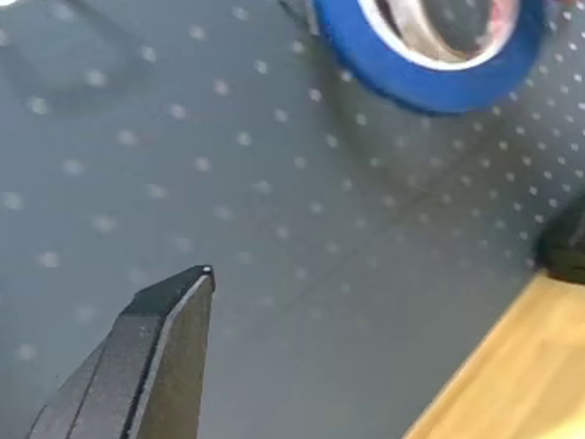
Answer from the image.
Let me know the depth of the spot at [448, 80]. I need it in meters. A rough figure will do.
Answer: 0.37
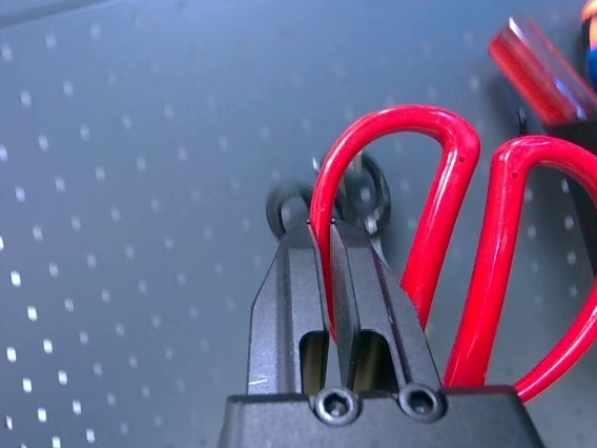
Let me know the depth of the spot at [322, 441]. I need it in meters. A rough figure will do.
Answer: 0.06
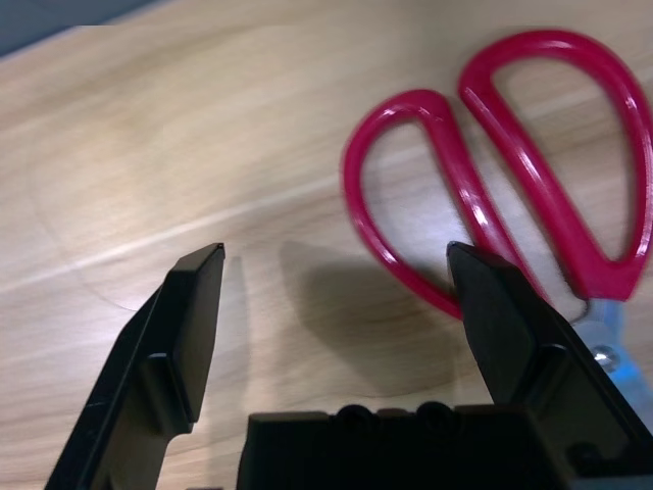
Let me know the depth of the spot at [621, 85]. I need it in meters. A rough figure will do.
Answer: 0.13
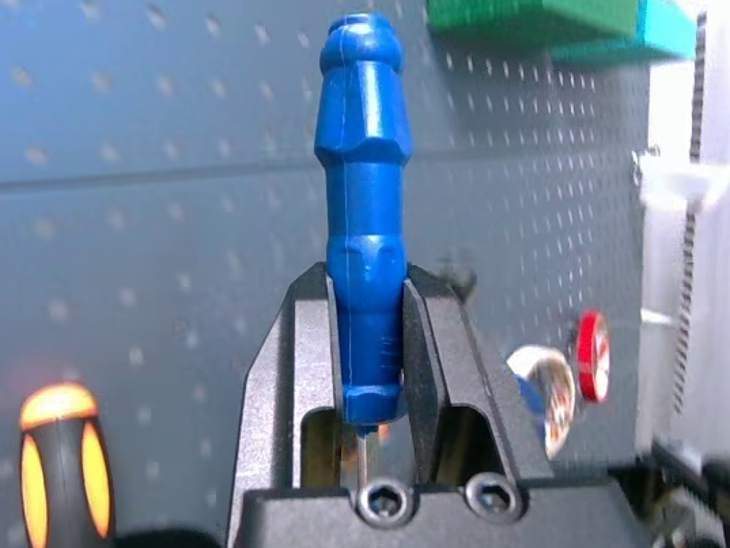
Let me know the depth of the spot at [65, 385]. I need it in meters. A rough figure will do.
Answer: 0.19
